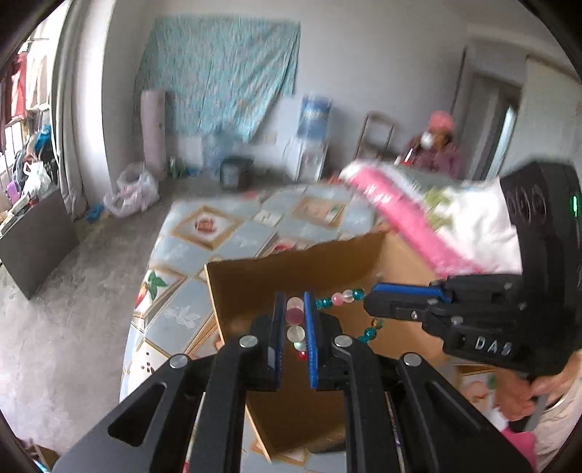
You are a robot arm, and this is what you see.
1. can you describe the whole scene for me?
a black gripper is holding a string of colourful beads over an open brown box on a table with a fruit-print cover. behind it is a room with a grey floor, a water dispenser and a light blue cloth hanging near the wall. there's pink and white bedding on the right, and someone's hand is at the right edge.
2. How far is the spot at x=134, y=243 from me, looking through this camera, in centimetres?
about 102.6cm
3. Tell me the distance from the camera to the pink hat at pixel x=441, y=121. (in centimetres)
about 112.6cm
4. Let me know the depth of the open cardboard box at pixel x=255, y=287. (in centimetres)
about 31.8cm
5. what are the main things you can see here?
a brown open box, a beaded string, a patterned table cover, a black gripper, a water dispenser with a blue bottle, and some pink and white bedding.
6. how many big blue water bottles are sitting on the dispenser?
just one
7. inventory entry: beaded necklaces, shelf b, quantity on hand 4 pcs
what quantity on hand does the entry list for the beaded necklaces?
it lists 4 pcs on hand.
